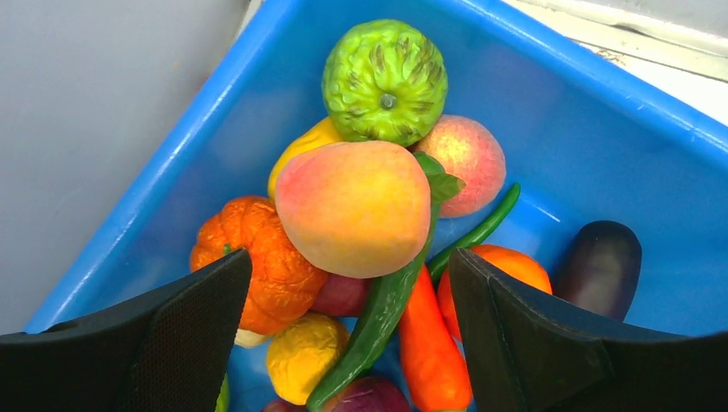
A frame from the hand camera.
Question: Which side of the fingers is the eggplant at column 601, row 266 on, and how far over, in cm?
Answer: 16.1 to the right

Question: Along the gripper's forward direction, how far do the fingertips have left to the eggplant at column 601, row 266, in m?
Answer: 0.044

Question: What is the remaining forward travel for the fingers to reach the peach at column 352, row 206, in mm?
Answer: 22

